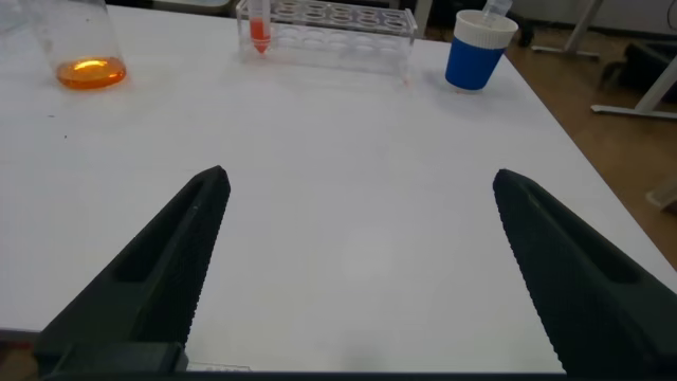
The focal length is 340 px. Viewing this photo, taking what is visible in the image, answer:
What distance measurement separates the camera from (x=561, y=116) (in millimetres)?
1969

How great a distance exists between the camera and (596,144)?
178.6 cm

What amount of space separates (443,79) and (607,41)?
11.979ft

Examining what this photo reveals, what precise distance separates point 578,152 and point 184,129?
1.475 feet

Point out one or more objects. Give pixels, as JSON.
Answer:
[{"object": "beaker", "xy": [79, 43]}]

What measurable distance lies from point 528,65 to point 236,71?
2660 millimetres

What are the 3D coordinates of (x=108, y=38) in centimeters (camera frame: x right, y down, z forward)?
(-25.9, -17.7, 38.7)

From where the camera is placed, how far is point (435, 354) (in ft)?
0.724

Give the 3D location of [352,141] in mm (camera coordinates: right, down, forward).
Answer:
(19, -58, 379)

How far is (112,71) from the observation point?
0.407 m

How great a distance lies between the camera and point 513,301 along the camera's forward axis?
0.833 feet

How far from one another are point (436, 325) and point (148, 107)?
374 mm

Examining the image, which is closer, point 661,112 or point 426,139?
point 426,139

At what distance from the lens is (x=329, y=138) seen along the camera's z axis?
0.379 metres

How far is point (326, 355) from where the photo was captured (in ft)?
0.702

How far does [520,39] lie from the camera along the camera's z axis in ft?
8.865

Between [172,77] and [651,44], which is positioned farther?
[651,44]

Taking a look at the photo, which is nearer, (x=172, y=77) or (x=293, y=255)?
(x=293, y=255)
